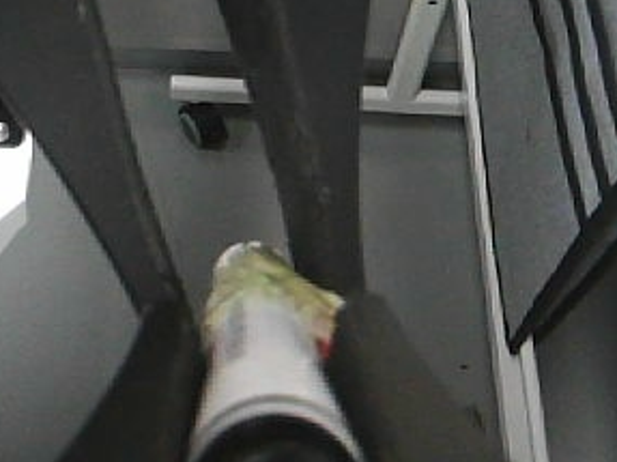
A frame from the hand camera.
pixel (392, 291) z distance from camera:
1255 mm
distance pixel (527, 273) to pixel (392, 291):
532 mm
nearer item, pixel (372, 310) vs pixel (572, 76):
Pixel (372, 310)
